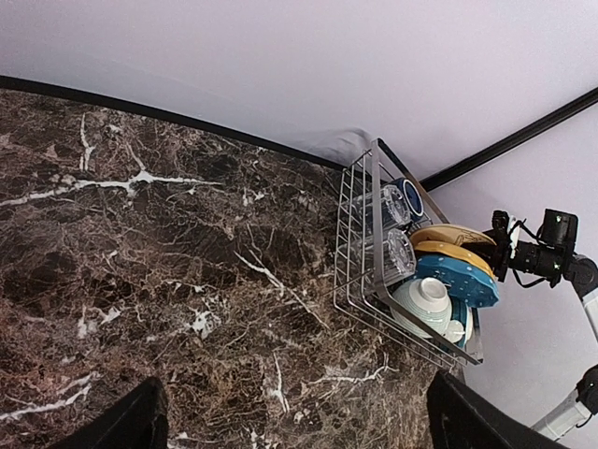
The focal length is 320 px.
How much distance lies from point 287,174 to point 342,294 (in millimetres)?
201

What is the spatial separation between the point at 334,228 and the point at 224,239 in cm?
22.5

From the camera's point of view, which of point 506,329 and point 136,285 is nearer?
point 136,285

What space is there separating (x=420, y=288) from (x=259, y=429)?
318mm

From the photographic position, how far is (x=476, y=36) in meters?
0.364

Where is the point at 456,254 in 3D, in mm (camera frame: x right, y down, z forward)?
(276, 49, 486)

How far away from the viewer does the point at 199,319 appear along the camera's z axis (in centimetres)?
29.7

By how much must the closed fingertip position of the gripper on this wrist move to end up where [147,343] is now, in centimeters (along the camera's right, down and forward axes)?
(-12.9, 5.0, 15.7)

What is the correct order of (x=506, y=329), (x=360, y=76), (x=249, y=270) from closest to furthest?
(x=249, y=270) → (x=360, y=76) → (x=506, y=329)

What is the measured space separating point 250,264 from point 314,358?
5.69 inches

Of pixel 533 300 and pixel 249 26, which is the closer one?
pixel 249 26

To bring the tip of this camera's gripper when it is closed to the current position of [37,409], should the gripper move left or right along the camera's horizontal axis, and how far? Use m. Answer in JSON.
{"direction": "left", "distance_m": 0.192}

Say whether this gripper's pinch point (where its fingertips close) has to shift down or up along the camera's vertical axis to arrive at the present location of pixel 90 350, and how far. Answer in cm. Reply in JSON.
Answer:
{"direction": "down", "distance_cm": 4.7}

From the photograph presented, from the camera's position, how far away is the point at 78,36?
23.7cm

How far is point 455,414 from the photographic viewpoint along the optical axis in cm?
7.2

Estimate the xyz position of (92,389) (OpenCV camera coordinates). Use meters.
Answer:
(-0.158, 0.130, 0.198)

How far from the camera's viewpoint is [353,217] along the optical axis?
1.662 ft

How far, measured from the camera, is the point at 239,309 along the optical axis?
0.336 m

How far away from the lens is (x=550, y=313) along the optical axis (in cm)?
62.7

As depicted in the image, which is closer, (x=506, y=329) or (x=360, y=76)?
(x=360, y=76)

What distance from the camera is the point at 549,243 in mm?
452

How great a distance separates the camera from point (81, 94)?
11.25 inches

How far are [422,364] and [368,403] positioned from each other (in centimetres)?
21.7

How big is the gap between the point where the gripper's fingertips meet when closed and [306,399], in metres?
0.295

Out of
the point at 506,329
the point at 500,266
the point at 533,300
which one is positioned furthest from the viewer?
the point at 506,329

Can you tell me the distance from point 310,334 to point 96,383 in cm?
26.2

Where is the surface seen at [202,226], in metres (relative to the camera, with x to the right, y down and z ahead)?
(-0.098, 0.001, 0.344)
